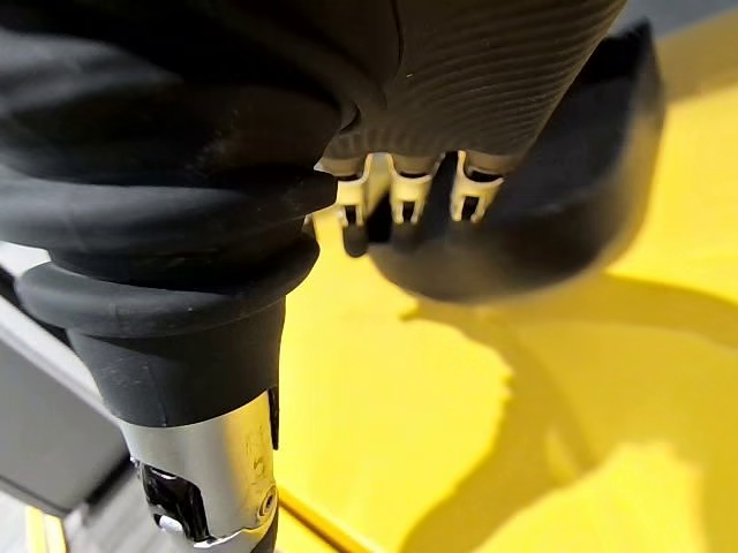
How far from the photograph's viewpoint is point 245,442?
7.0cm

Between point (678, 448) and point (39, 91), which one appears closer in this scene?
point (39, 91)

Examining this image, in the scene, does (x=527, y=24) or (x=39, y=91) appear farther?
(x=527, y=24)

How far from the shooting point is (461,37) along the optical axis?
0.061 meters

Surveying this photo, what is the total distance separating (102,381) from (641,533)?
0.154 meters

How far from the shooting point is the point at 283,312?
2.75 inches

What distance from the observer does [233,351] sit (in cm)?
6.1

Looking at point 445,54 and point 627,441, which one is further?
point 627,441

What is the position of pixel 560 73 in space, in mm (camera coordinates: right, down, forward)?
(40, -45, 72)

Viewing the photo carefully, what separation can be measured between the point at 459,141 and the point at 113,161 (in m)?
0.081

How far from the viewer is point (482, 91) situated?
0.075 metres

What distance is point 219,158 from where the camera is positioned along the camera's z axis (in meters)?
0.046

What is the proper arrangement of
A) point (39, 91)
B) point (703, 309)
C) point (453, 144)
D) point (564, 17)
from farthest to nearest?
point (703, 309) → point (453, 144) → point (564, 17) → point (39, 91)

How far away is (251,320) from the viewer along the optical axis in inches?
2.38

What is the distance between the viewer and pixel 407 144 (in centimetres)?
9.6

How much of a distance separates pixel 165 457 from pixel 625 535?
13.7cm

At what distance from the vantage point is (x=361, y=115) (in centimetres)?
7.3

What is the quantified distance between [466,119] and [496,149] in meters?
0.021

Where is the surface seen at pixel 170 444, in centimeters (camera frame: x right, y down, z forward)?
(-3.6, 2.8, 6.4)

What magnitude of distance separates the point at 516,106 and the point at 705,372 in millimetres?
122

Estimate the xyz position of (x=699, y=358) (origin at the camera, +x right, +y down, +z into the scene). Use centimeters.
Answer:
(12.4, 2.5, 12.9)

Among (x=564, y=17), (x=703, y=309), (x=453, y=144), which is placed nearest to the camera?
(x=564, y=17)

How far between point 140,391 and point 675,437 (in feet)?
0.526
